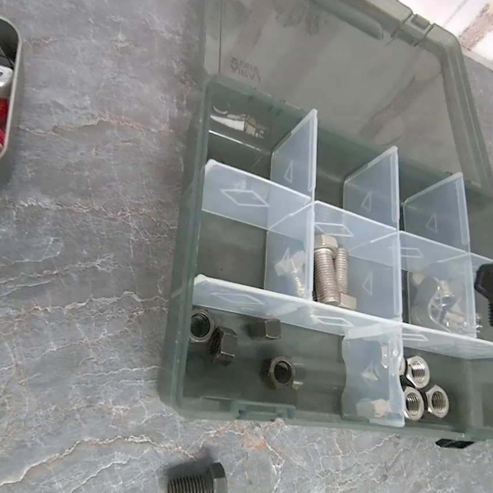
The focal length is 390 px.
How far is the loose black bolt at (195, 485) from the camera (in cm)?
22.1
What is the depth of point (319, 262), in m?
0.28
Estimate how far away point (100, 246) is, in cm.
24.0
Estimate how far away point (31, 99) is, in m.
0.24
